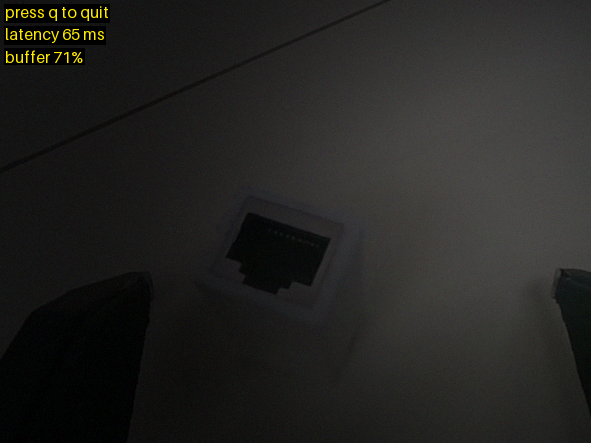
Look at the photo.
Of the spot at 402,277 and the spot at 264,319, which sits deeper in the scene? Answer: spot at 402,277
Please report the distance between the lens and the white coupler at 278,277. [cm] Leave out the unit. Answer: 9.5
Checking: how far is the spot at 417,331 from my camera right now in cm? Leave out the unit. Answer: 10.9
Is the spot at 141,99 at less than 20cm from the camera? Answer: Yep.
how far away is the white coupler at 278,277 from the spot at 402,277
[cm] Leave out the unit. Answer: 3.1
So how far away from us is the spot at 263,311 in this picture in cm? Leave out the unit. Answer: 8.7
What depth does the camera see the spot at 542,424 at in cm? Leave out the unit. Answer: 9.8
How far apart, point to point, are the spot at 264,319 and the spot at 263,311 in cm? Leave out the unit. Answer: 0.3
